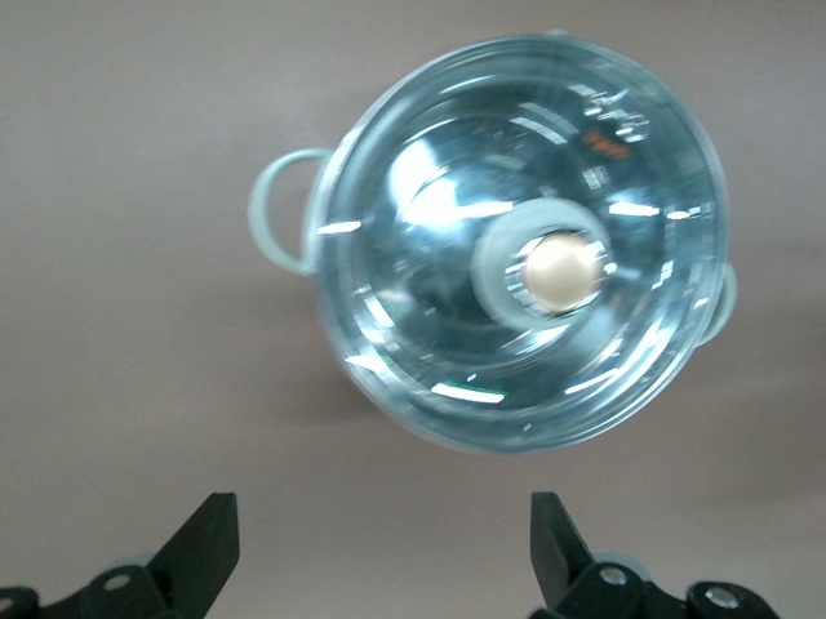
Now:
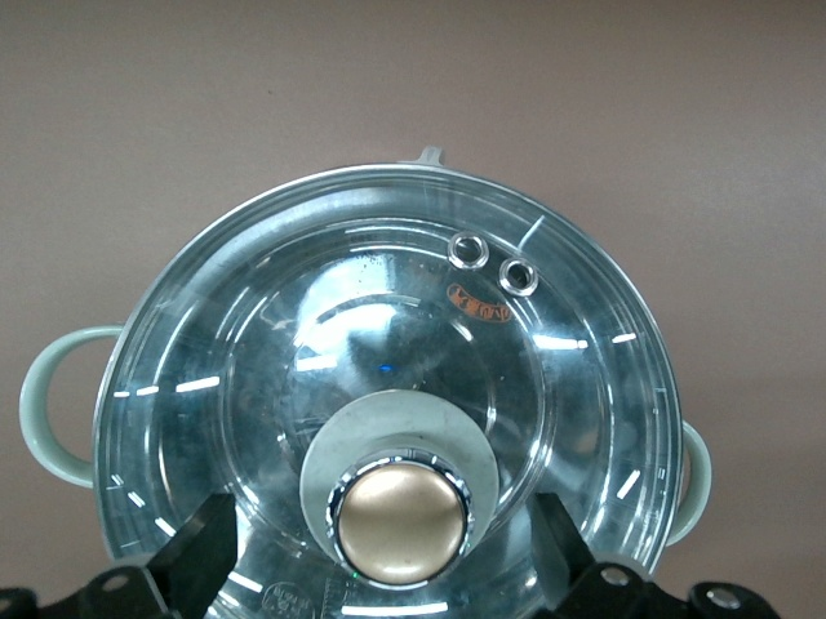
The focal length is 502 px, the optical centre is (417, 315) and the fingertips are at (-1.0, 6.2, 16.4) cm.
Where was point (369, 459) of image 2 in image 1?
[537, 235]
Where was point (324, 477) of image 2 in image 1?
[499, 253]
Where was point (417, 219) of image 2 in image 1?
[559, 81]
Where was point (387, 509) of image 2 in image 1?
[554, 264]
